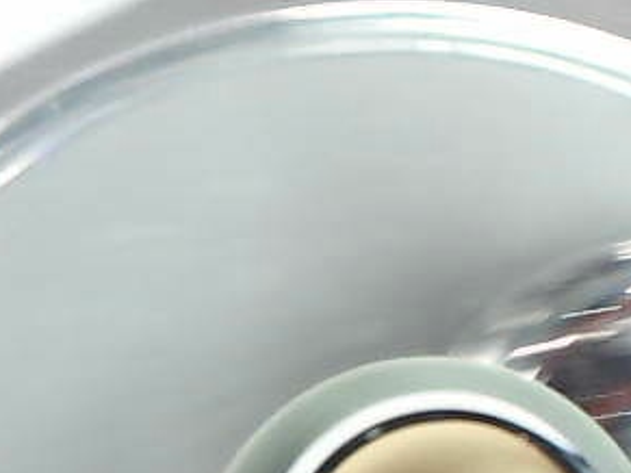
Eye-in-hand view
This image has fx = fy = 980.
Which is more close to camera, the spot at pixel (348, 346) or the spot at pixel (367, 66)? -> the spot at pixel (348, 346)
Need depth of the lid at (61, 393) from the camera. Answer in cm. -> roughly 58.8 cm
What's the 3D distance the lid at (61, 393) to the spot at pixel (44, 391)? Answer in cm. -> roughly 1.2 cm
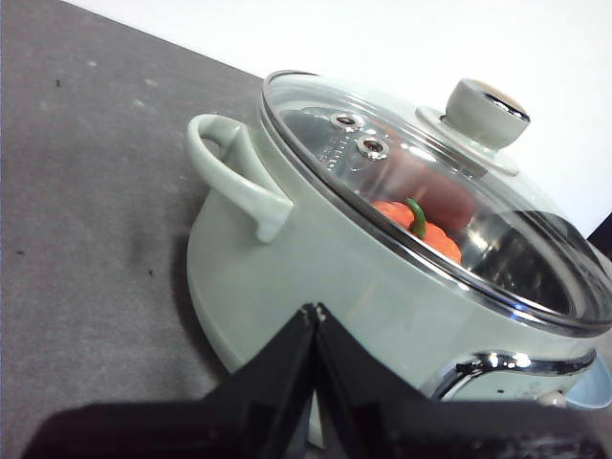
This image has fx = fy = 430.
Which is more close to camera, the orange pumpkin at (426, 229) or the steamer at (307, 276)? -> the steamer
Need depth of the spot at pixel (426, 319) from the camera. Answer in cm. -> roughly 17.5 cm
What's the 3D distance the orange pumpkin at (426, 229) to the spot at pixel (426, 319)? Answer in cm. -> roughly 12.5 cm
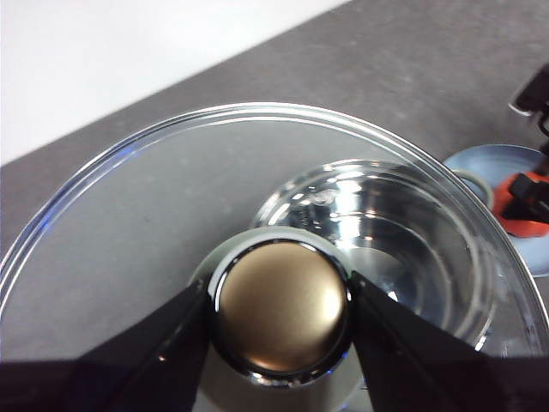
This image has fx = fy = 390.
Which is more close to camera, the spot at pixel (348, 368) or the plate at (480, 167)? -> the spot at pixel (348, 368)
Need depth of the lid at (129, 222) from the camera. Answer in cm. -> roughly 61.4 cm
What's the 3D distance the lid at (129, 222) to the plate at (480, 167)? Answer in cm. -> roughly 53.1 cm
